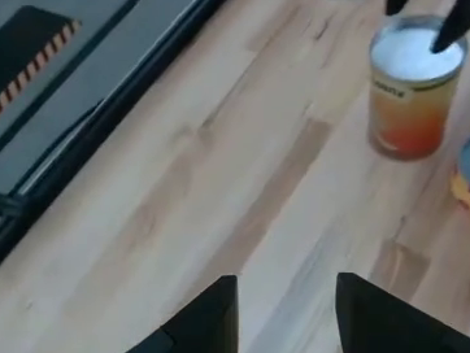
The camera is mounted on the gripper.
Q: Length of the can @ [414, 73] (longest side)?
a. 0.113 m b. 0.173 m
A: a
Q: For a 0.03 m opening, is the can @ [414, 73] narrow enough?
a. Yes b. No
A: b
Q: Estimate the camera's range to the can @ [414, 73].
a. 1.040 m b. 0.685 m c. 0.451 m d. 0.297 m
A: d
